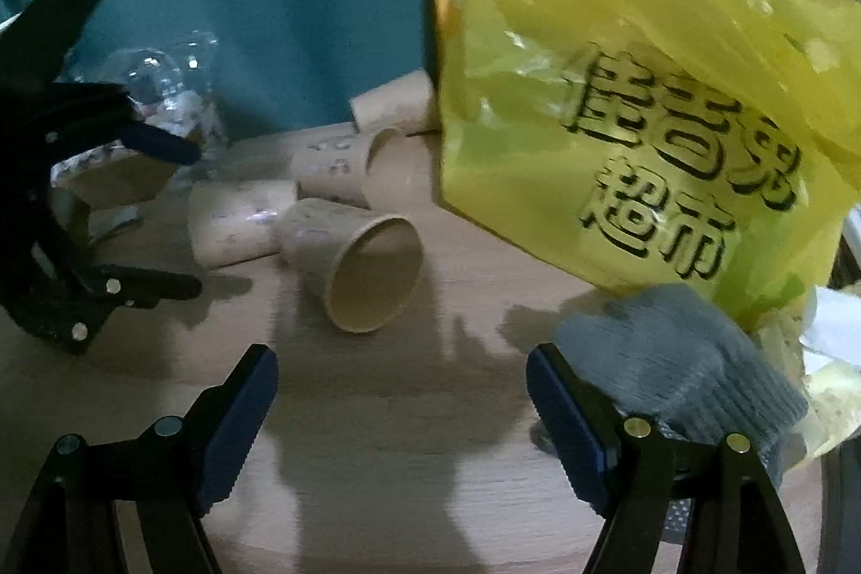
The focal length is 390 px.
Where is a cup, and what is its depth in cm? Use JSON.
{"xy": [353, 238], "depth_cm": 20.2}
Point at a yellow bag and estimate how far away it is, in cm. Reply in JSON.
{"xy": [647, 119], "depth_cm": 18.9}
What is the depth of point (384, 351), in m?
0.226
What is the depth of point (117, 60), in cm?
34.7
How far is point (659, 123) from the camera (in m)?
0.184
